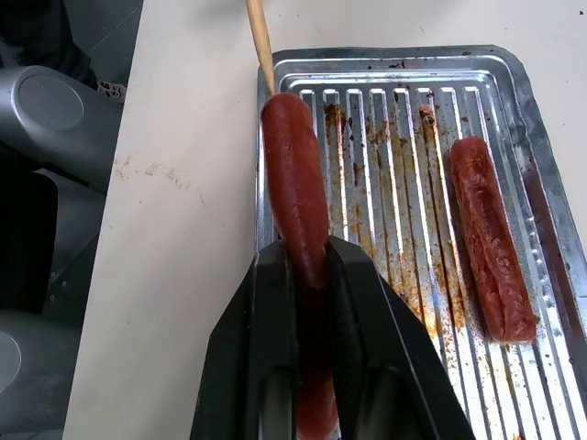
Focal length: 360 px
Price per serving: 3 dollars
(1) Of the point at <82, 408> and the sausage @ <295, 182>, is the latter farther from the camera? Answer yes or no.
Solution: No.
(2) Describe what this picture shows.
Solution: A black gripper holds a reddish sausage on a wooden stick, next to a ridged metal tray with another sausage on it.
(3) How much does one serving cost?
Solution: 3 dollars
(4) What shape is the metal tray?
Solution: Rectangular with rounded corners
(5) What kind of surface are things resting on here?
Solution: They are on a plain, light-coloured tabletop.
